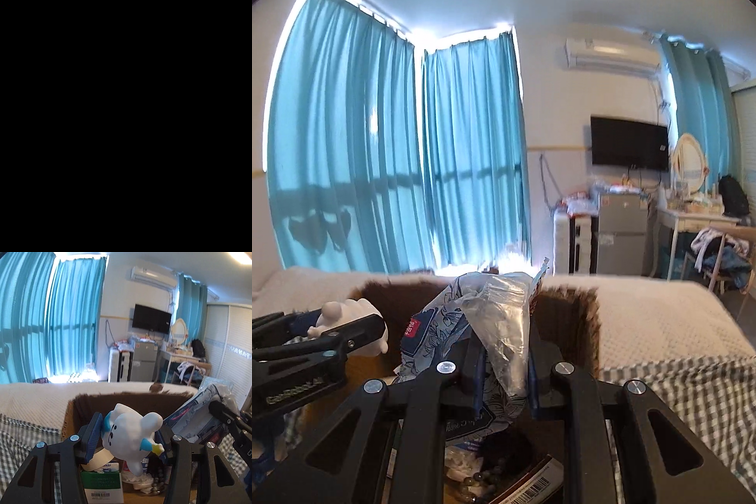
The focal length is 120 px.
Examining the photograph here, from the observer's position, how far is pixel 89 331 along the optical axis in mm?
1821

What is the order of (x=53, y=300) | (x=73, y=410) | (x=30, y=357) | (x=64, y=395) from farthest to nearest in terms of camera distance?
(x=53, y=300) → (x=30, y=357) → (x=64, y=395) → (x=73, y=410)

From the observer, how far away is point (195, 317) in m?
1.949

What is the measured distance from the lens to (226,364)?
1603mm

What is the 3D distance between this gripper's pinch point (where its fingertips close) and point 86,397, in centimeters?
8.9

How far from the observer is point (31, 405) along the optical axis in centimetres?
31.0

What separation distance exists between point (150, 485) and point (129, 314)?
2042 mm

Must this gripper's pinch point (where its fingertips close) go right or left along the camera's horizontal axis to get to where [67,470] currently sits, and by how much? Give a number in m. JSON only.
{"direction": "left", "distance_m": 0.028}

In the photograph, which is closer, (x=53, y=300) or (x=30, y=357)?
(x=30, y=357)

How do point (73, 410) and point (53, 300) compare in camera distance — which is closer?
point (73, 410)

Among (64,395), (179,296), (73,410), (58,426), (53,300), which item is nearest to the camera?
(73,410)

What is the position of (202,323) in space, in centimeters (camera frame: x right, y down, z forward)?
(163.4, -119.6, 200.1)

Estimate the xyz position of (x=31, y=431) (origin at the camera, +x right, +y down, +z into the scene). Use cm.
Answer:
(-27.0, 14.6, 23.4)

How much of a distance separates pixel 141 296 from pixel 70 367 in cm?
175.1

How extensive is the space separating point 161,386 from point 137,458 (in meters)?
0.159

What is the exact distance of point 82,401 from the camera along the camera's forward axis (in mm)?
192

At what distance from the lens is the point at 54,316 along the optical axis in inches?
60.40

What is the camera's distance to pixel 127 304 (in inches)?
66.44

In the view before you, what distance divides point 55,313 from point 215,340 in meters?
3.011

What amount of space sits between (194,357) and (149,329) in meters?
1.003

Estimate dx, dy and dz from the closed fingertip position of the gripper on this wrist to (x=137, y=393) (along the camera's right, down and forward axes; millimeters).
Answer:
(20, -15, 77)

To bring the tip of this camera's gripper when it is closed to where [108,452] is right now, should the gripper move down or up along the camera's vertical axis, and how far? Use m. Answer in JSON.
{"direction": "down", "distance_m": 0.107}

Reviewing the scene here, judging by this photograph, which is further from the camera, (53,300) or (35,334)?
(53,300)

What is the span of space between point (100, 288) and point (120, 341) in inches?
39.72

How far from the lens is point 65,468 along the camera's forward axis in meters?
0.041

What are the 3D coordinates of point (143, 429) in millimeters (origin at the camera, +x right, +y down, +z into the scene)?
(12, 37, 80)

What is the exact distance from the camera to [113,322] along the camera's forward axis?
1780mm
